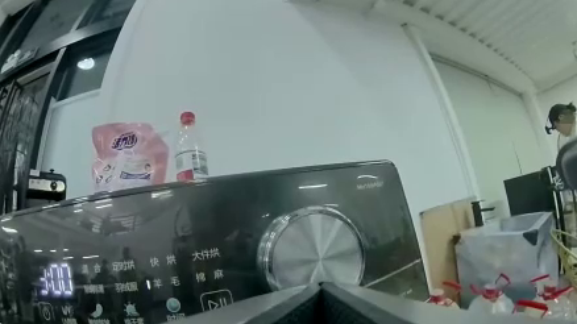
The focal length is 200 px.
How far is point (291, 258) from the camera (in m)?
0.099
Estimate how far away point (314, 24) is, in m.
1.199
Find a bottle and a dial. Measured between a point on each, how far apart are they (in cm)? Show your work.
Bottle: at (191, 163), depth ~ 34.0 cm
Dial: at (308, 245), depth ~ 10.3 cm
Difference in the image plane ~ 24.6 cm
Depth difference = 34.0 - 10.3 = 23.7 cm
Total distance = sqrt(difference in the image plane**2 + depth difference**2) = sqrt(24.6**2 + 23.7**2) = 34.2 cm
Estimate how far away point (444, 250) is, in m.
1.127
